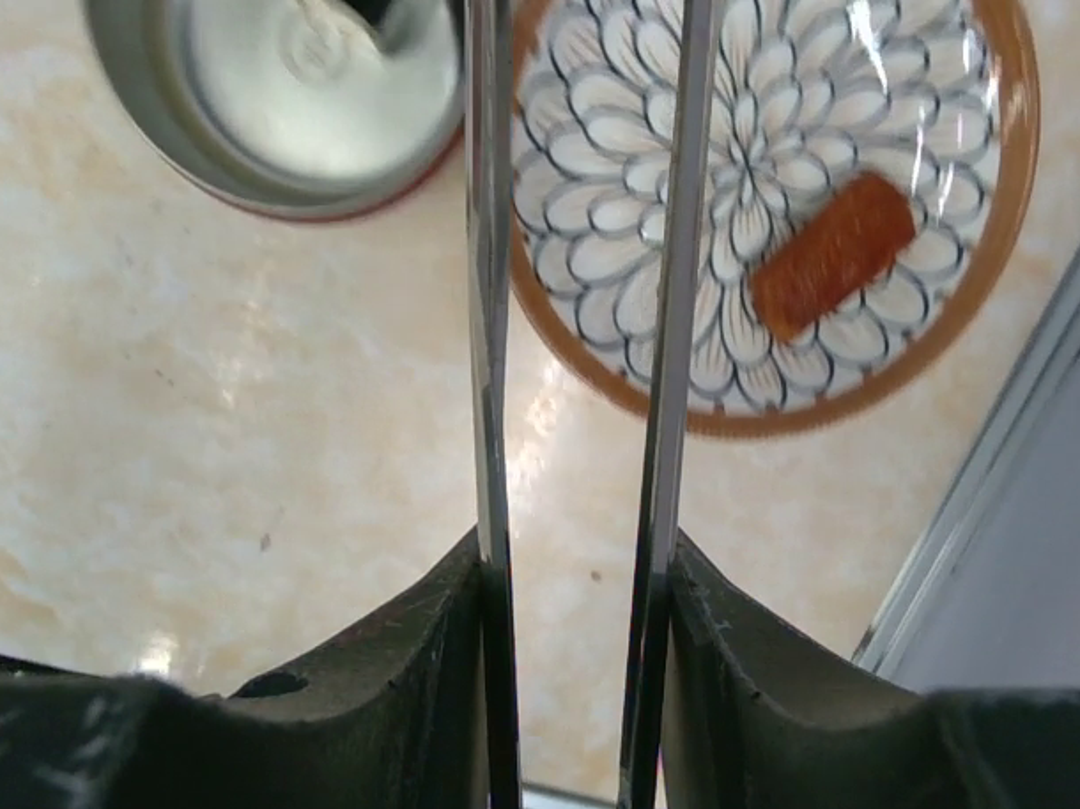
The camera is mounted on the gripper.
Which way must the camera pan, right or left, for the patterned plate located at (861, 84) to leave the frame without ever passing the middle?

left

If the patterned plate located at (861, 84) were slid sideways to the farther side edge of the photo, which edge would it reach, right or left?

left

